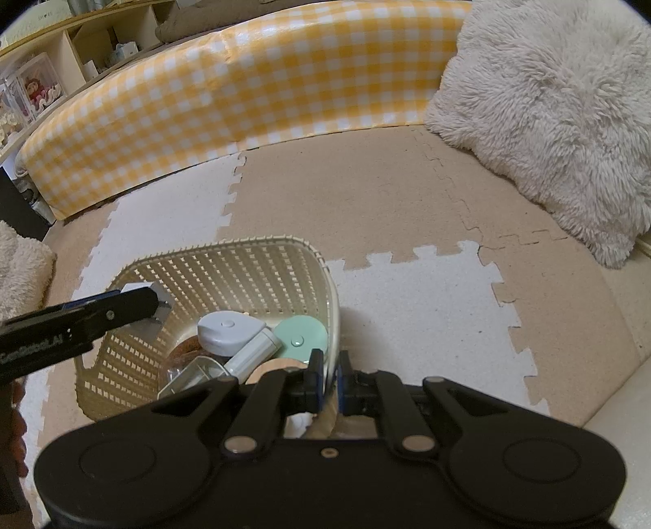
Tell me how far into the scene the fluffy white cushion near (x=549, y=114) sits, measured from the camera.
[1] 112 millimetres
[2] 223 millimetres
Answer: 2
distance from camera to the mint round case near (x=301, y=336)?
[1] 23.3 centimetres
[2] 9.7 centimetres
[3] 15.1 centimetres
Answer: 1
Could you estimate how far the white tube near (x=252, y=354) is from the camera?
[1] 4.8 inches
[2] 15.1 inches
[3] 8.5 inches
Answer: 3
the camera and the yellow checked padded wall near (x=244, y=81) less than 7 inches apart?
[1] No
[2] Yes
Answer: 1
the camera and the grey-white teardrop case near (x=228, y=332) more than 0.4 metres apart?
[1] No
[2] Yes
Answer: 1
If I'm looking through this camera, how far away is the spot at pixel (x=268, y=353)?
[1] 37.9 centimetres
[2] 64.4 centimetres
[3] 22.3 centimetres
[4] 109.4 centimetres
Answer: 3
